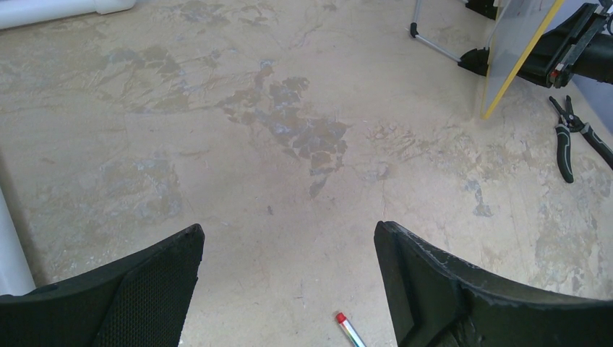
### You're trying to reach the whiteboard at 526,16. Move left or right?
Right.

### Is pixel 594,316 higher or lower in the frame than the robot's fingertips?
Lower.

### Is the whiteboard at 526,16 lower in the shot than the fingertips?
No.

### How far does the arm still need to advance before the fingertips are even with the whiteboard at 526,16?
31.9 cm.

